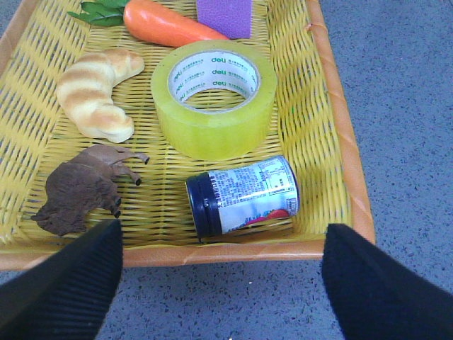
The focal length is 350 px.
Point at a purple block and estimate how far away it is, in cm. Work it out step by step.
Location: (228, 17)
Endpoints: (197, 19), (250, 19)
Apparent span = 250 - 197 = 53 px
Actual span ≈ 5.9 cm
Distance = focal length × actual span / apparent span = 350 × 5.9 / 53 = 39.0 cm
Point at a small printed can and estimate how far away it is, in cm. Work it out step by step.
Location: (230, 200)
Endpoints: (191, 208), (296, 184)
Apparent span = √((296 - 191)² + (208 - 184)²) = 108 px
Actual span ≈ 7.7 cm
Distance = focal length × actual span / apparent span = 350 × 7.7 / 108 = 25.0 cm
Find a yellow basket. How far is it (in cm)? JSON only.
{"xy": [43, 40], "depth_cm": 34.0}
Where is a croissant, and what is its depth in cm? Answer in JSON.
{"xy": [85, 85], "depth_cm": 31.5}
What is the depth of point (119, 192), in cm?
30.0
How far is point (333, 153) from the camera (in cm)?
26.1
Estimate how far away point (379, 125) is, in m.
0.355
